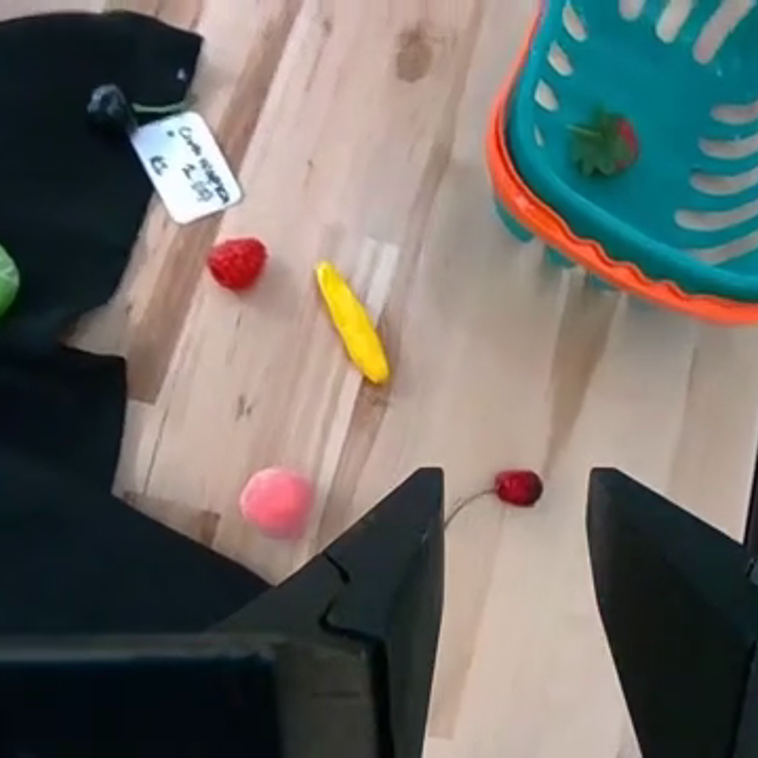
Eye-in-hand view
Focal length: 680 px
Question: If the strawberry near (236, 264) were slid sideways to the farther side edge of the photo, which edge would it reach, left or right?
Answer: right

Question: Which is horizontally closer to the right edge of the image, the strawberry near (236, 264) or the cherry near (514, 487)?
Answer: the cherry

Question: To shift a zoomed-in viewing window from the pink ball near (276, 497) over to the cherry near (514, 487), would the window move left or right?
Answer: right

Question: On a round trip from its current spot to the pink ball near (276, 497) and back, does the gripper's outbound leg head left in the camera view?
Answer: yes

